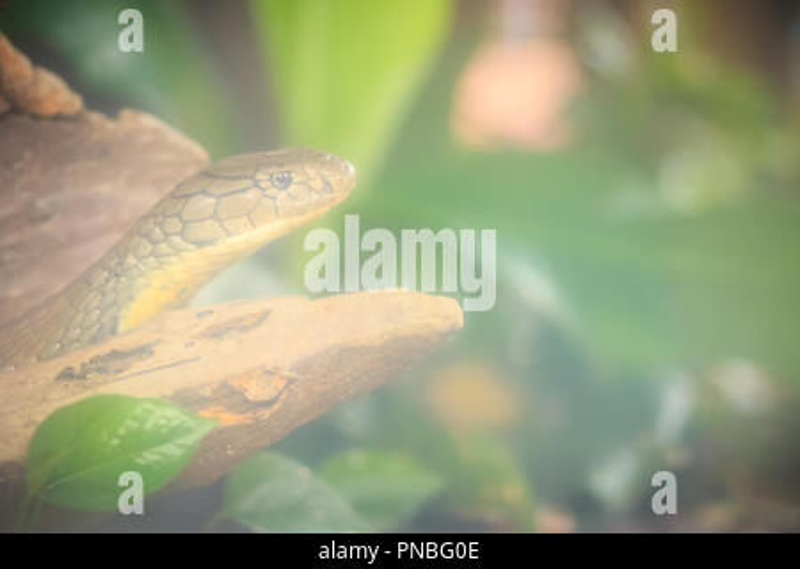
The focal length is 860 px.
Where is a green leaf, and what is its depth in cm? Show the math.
Location: (109, 448)
Endpoints: (27, 472), (214, 422)
Size in pixels = √((214 − 27)² + (472 − 422)²) = 194 px
Physical size ≈ 7.0 cm
Distance from the camera = focal length × physical size / size in pixels = 860 × 7.0 / 194 = 31.0 cm
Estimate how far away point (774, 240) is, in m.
0.39
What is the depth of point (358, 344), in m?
0.32
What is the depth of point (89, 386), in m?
0.31
